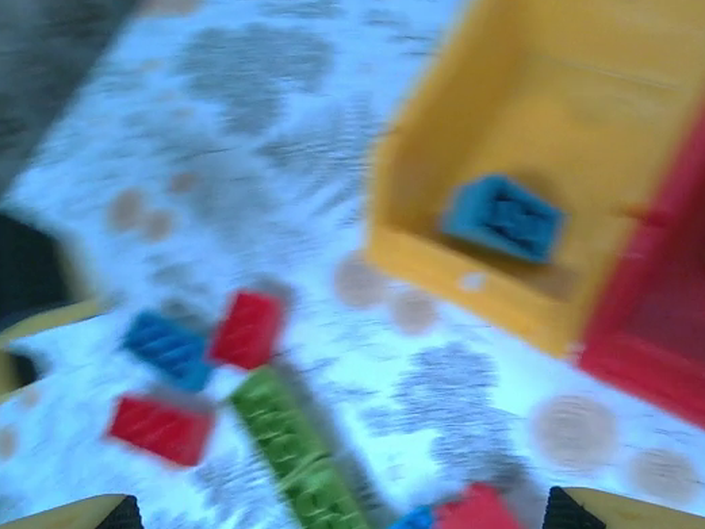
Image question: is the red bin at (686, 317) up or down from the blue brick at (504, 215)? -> down
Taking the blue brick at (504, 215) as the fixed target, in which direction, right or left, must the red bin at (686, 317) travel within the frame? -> left
